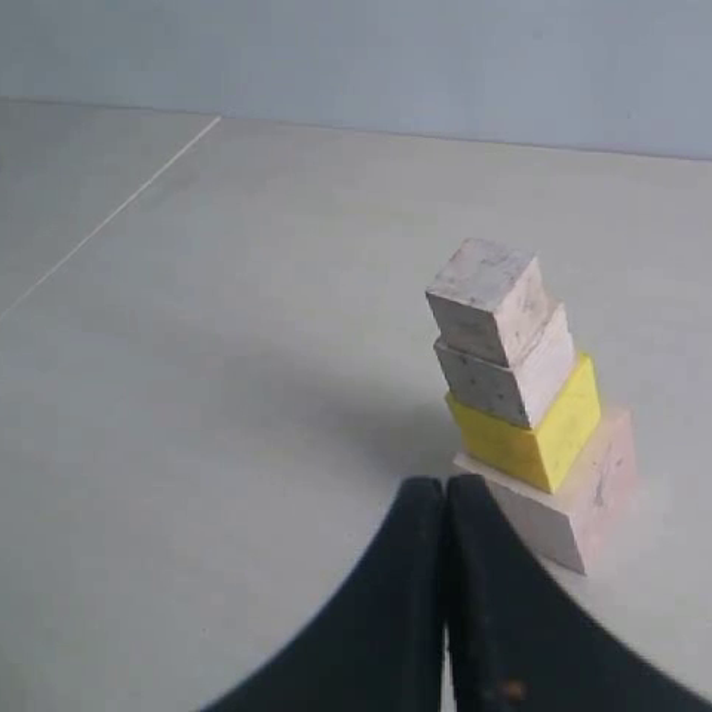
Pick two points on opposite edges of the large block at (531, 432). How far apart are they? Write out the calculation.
Real size ≈ 8.0 cm
Edges: (468, 452), (599, 412)
Size in the image = √((599 − 468)² + (452 − 412)²) = 137 px
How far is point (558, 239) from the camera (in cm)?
67.0
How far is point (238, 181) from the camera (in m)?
0.90
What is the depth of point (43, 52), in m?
1.14
